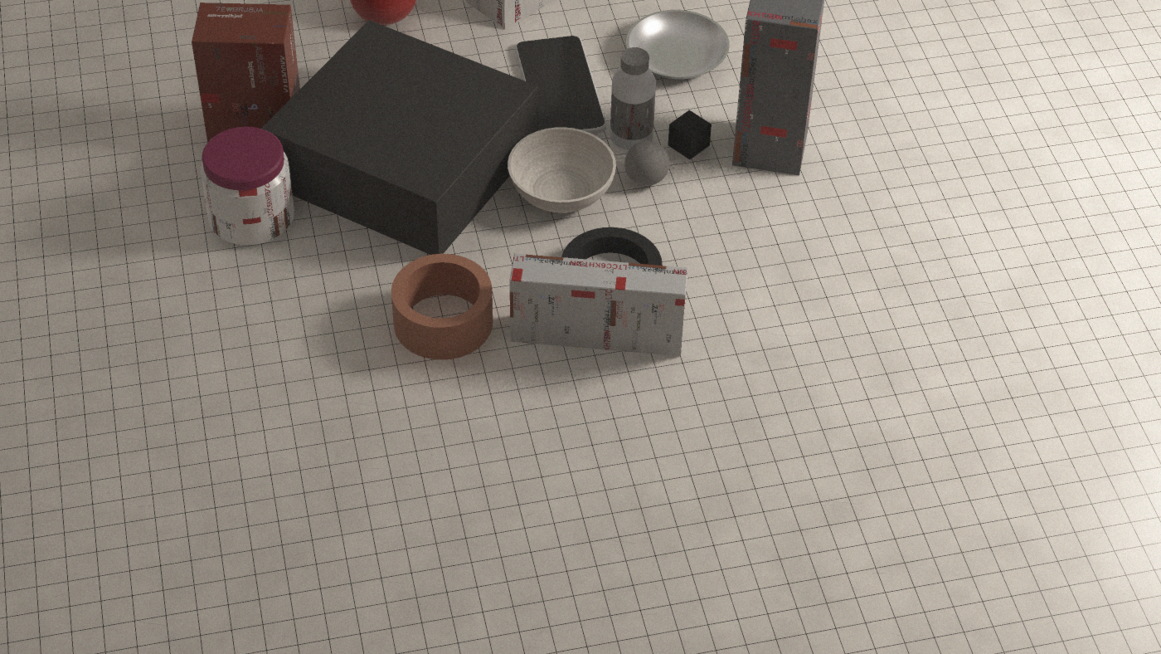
Q: distance between the jar at pixel (247, 186) and the box at pixel (776, 84)?

Roughly 0.55 m.

Tell me if the jar at pixel (247, 186) is nearer to the camera than 1.1 m.

no

The phone at pixel (561, 83) and the spot at pixel (766, 572): which one is nearer to the camera?

The spot at pixel (766, 572) is in front.

Please estimate how far the phone at pixel (561, 83) lies from the spot at pixel (766, 572).

Approximately 0.68 m.

